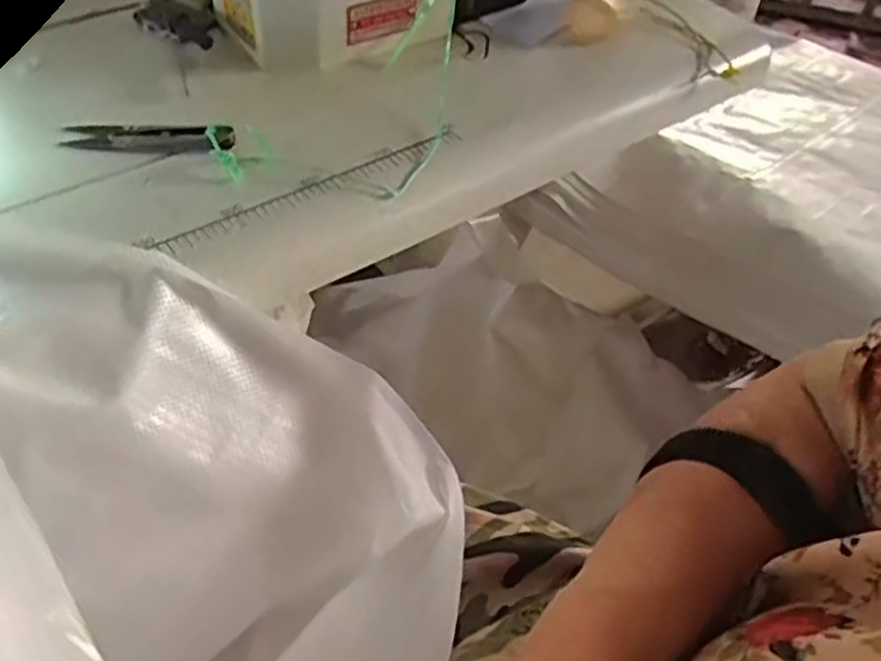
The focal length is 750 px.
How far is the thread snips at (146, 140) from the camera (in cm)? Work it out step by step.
Edge pixels: (61, 142), (236, 141)
True span: about 10.1 cm
Span in pixels = sqrt((236 - 61)^2 + (142 - 141)^2) = 175 px
Distance = focal length * true span / span in pixels = 750 * 10.1 / 175 = 43.3 cm
